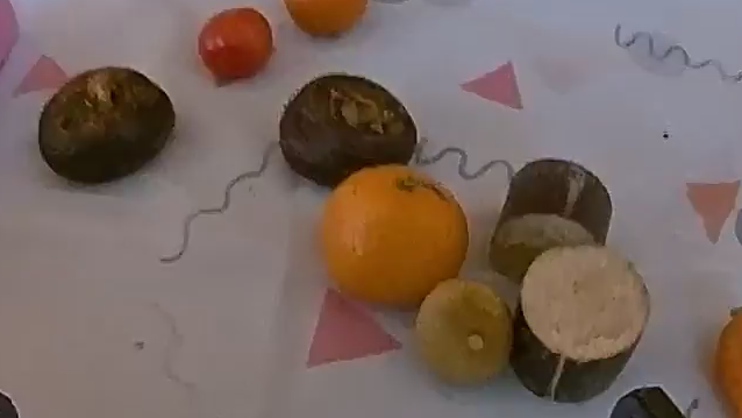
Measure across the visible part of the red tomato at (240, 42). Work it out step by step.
Real size: about 2.9 cm
Edge pixels: (199, 56), (271, 32)
Apparent size = sqrt((271 - 199)^2 + (56 - 32)^2) = 76 px
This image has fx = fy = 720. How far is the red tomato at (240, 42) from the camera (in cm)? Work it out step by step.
Depth = focal length * real size / apparent size = 720 * 2.9 / 76 = 27.5 cm
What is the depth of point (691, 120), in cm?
24.9
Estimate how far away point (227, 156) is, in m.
0.25
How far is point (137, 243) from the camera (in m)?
0.22
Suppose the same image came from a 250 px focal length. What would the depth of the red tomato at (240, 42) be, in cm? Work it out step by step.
Depth = focal length * real size / apparent size = 250 * 2.9 / 76 = 9.5 cm
